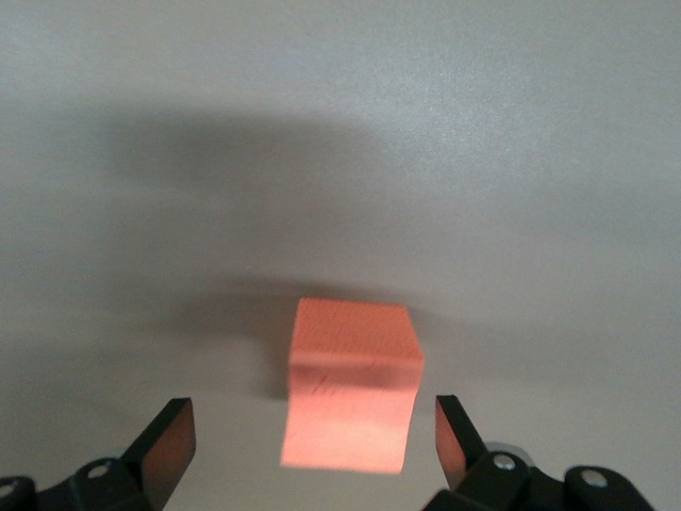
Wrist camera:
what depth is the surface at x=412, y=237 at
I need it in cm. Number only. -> 21.9
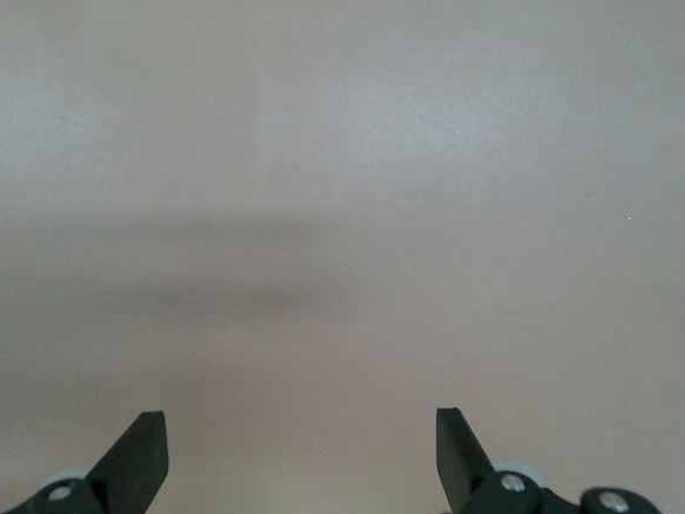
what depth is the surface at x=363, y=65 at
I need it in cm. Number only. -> 58.1
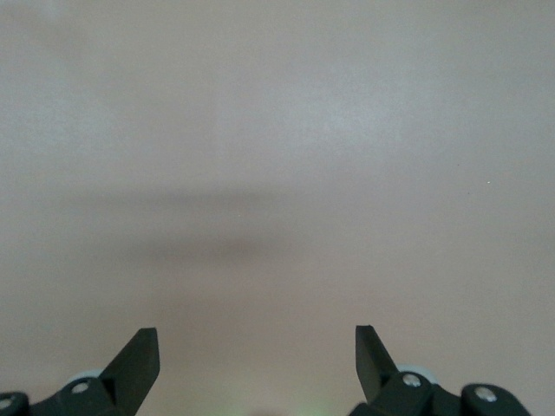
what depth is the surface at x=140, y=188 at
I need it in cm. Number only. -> 63.5
